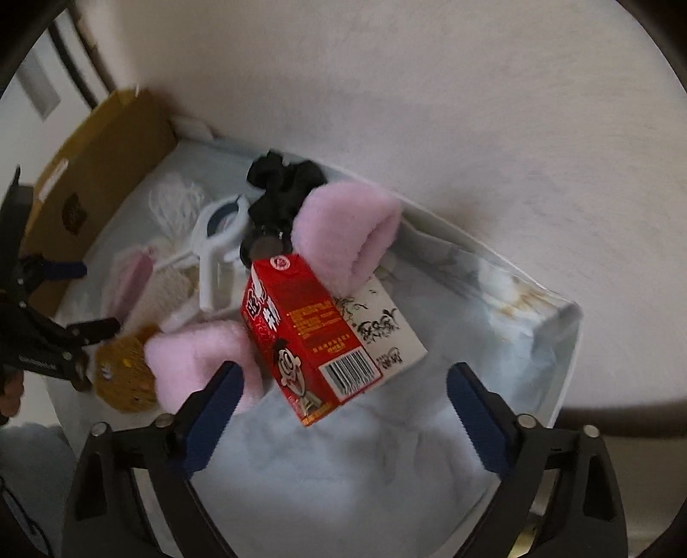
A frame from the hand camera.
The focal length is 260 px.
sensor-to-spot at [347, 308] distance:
162 mm
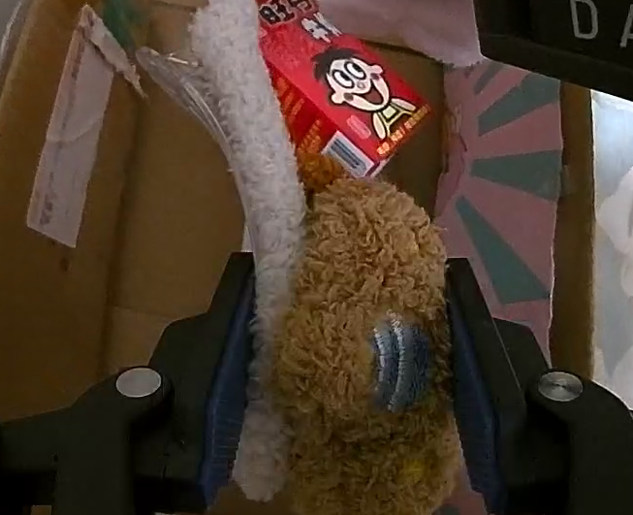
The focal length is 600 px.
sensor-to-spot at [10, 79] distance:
142 mm
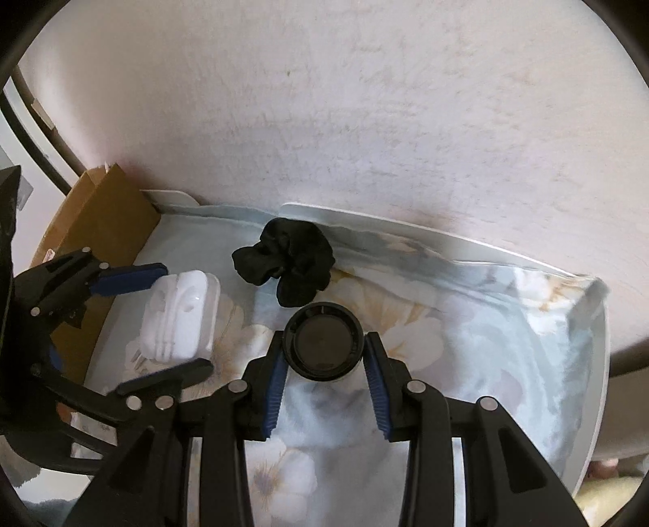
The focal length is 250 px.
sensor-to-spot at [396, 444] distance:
128 mm
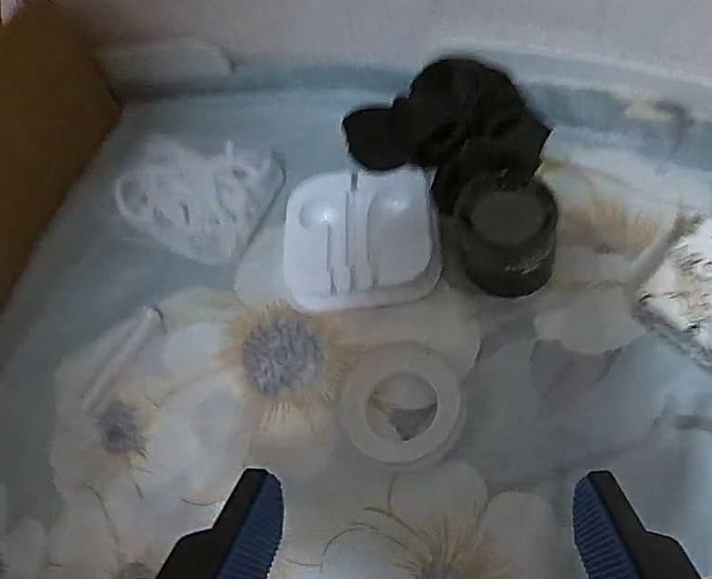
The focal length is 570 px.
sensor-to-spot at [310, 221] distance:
224 mm
